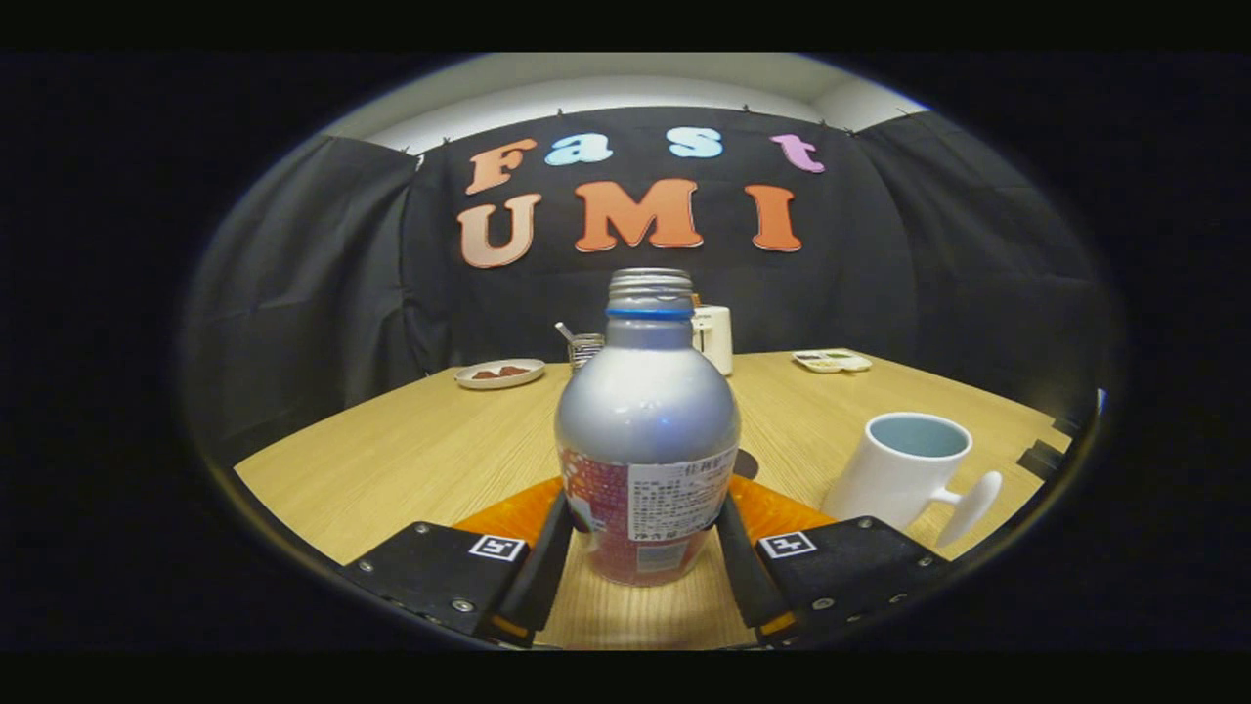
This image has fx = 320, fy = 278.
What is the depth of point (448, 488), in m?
0.230
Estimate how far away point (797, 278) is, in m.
0.754
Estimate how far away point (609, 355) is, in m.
0.101
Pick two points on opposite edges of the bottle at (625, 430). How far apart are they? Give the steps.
True size ≈ 5.9 cm
Edge pixels: (557, 442), (737, 411)
Size in the image = √((737 − 557)² + (442 − 411)²) = 183 px
